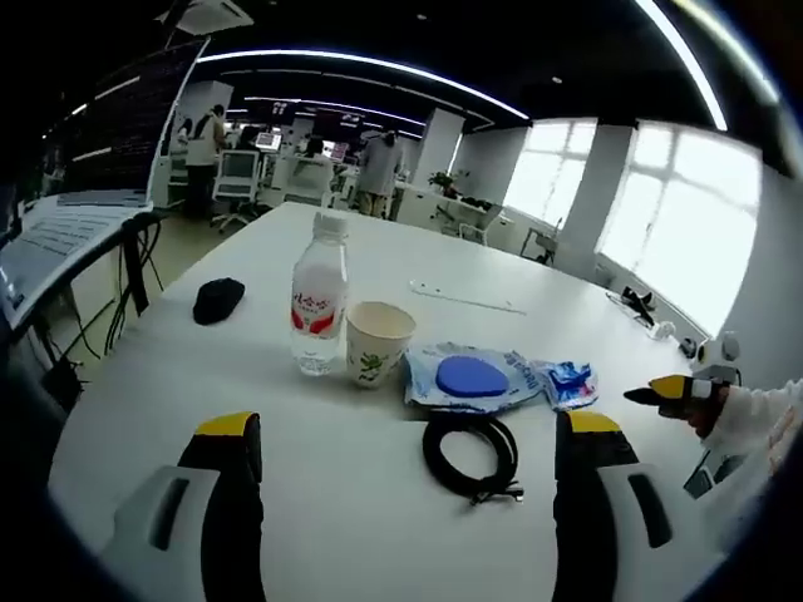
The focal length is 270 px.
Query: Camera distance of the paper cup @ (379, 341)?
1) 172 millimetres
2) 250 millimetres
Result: 2)
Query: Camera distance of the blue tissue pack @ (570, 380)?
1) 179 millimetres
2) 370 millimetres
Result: 2)
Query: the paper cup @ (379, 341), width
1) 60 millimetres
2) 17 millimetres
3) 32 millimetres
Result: 1)
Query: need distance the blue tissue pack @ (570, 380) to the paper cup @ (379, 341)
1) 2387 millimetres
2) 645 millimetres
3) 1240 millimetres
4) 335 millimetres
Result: 4)
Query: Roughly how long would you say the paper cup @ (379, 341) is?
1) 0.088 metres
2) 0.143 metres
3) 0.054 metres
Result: 1)
